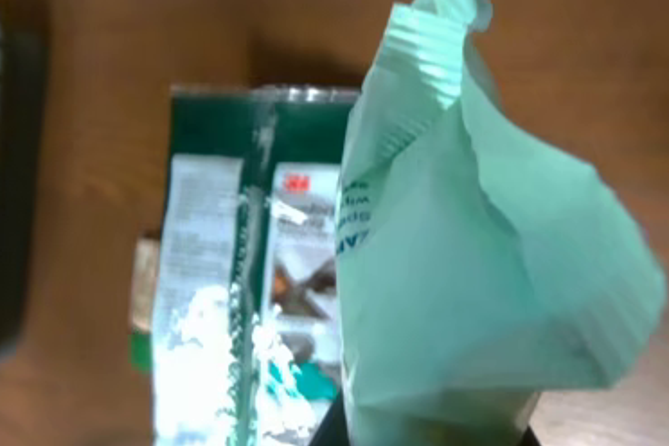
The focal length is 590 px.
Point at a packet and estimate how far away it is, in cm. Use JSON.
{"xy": [504, 286], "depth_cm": 7.4}
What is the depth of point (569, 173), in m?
0.08
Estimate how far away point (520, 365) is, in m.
0.07
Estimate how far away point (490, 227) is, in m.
0.08
